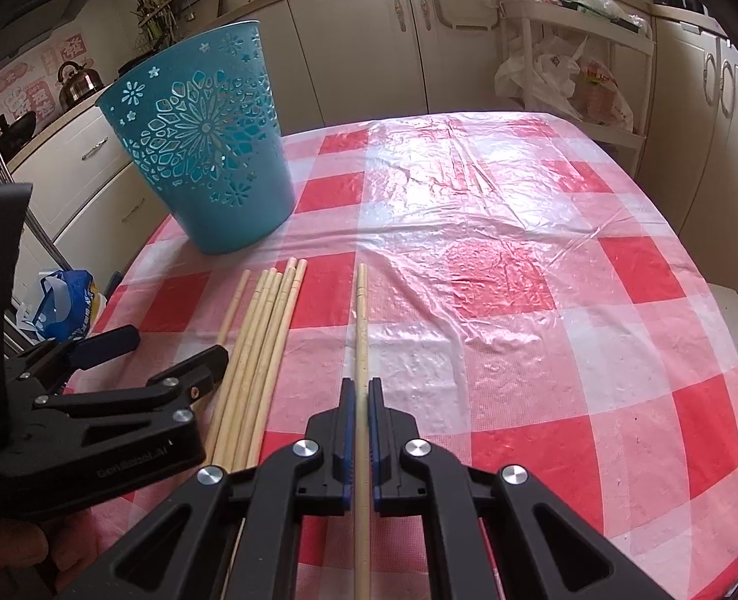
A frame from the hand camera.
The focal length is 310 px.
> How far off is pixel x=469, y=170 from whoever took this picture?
About 23.8 cm from the camera.
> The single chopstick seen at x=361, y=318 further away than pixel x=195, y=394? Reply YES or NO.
YES
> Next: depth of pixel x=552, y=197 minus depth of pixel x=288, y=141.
Around -16.8 cm, I think.
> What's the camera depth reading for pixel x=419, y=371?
Roughly 13.5 cm.
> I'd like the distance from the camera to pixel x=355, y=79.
Estimated at 82.2 cm.
